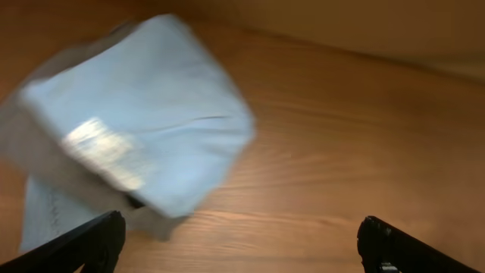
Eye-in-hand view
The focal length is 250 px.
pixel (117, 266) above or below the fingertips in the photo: Below.
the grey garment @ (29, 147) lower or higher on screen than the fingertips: Higher.
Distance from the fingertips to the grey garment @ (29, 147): 336mm.
